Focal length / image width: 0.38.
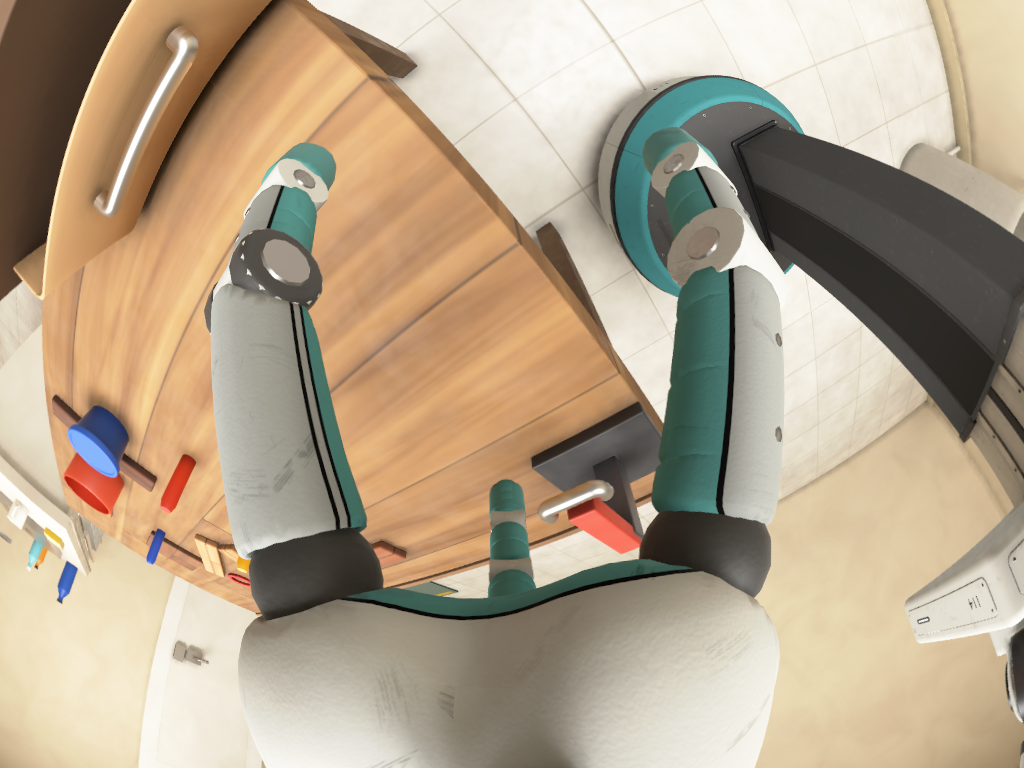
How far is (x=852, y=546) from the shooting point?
5.598 feet

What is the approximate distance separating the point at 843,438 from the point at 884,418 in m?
0.435

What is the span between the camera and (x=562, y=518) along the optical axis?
469 millimetres

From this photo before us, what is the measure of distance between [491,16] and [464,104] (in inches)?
9.69

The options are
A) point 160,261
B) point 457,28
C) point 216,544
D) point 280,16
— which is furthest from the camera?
point 457,28

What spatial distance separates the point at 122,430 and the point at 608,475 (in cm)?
60.0

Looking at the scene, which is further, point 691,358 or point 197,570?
point 197,570

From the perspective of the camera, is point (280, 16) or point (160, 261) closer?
point (280, 16)

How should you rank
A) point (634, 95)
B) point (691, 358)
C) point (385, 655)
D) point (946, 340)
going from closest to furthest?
point (385, 655)
point (691, 358)
point (946, 340)
point (634, 95)

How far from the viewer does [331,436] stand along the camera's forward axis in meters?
0.049

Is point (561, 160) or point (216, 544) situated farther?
point (561, 160)

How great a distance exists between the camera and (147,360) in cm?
26.5

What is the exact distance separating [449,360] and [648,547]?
0.260m

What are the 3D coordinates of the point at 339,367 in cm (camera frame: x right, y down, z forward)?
(-13.9, -1.3, 29.1)

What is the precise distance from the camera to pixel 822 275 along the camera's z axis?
1.957 ft

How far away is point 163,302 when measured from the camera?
9.04 inches

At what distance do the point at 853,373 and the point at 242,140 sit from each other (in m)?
2.353

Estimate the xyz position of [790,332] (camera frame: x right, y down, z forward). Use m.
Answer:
(1.133, -0.210, 1.284)

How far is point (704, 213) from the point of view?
0.061 m

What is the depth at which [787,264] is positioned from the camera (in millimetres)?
812

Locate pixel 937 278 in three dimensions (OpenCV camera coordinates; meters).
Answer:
(0.542, -0.134, 0.262)

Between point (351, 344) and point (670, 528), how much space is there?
27.8 cm

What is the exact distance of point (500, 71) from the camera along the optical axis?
0.718 m
